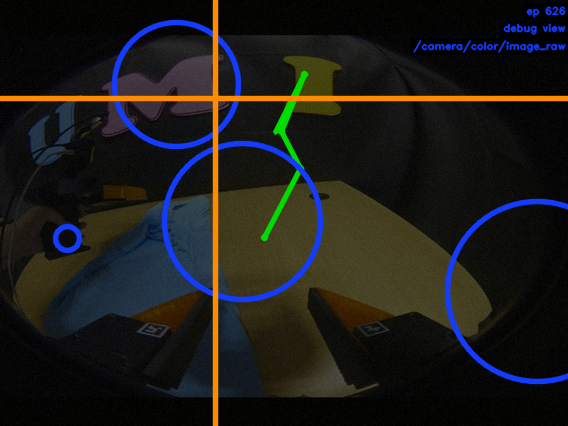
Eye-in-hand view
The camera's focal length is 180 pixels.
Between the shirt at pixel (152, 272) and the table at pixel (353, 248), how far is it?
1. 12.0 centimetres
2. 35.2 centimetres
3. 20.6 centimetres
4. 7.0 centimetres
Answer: 2
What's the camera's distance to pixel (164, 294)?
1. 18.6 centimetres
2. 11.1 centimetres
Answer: 1
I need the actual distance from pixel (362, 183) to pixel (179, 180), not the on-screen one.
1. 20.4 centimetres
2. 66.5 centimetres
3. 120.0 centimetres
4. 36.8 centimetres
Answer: 2
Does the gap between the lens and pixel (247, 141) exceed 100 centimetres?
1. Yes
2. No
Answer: 2
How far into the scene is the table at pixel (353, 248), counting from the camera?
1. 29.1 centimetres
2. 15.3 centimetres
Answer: 1
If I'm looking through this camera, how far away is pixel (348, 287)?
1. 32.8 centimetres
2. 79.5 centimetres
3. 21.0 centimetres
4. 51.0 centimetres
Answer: 3
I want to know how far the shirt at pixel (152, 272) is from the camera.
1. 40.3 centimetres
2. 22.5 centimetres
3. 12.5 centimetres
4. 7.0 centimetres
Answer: 2
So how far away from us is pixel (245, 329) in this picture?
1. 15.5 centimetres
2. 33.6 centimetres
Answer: 1
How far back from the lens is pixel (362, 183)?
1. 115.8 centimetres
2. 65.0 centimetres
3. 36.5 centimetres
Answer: 2
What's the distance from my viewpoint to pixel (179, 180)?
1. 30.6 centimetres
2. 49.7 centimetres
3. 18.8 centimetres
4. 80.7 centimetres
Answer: 2
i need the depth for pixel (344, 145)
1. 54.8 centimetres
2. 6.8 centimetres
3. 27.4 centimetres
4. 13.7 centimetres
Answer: 1
